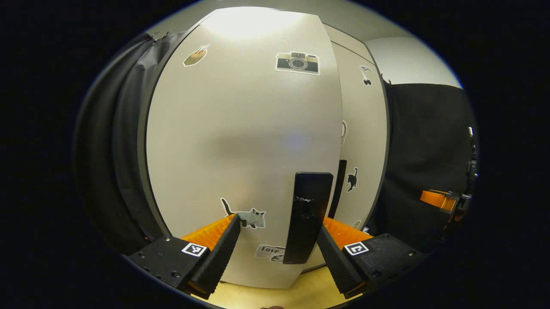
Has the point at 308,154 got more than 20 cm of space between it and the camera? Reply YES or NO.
NO

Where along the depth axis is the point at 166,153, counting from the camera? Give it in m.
approx. 0.108 m

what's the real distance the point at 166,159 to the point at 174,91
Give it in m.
approx. 0.081 m

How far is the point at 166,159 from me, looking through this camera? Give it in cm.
approx. 10.9 cm

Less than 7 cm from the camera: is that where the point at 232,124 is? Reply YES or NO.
NO

